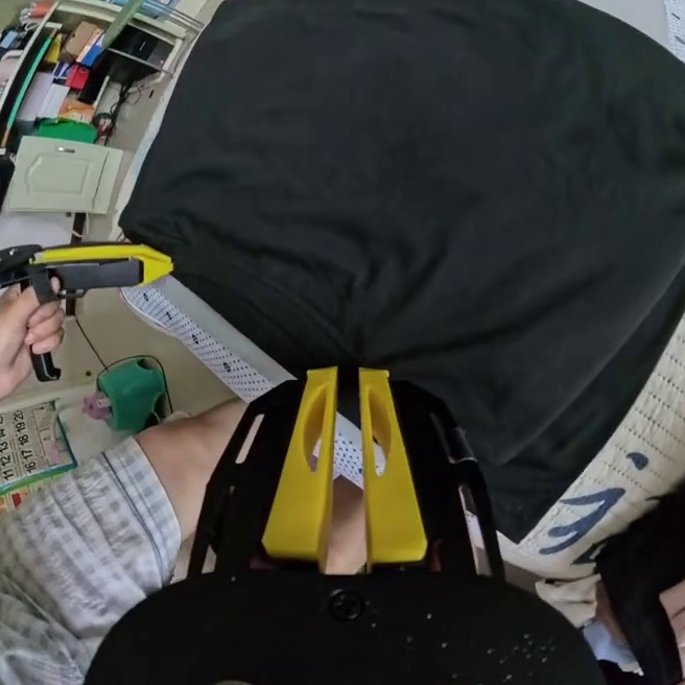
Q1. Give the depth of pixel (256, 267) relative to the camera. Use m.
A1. 0.218 m

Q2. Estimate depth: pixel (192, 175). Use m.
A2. 0.230 m

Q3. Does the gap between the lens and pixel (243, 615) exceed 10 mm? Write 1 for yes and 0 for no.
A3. 1

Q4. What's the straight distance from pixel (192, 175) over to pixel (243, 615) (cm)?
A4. 30.4 cm

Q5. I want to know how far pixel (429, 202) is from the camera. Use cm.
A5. 16.3 cm

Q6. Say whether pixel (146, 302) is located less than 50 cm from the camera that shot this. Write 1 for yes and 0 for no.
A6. 1

